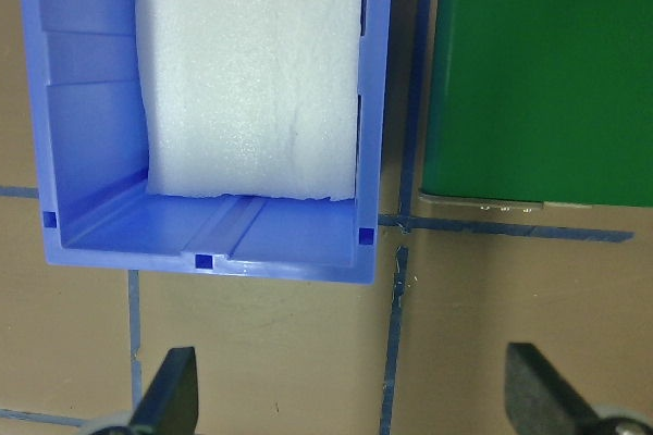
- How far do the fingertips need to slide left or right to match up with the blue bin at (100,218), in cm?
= left by 15.8
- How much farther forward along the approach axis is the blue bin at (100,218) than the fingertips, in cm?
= 19.1
